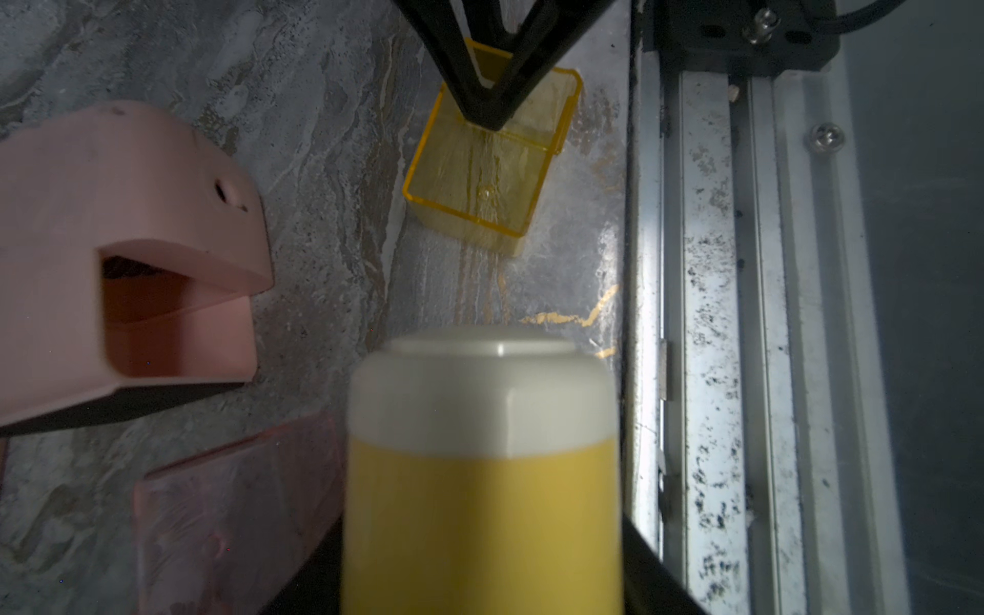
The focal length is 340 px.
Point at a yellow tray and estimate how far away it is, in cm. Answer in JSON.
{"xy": [476, 173], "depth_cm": 14.2}
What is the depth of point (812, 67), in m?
0.146
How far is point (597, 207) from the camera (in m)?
0.139
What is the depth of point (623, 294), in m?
0.132
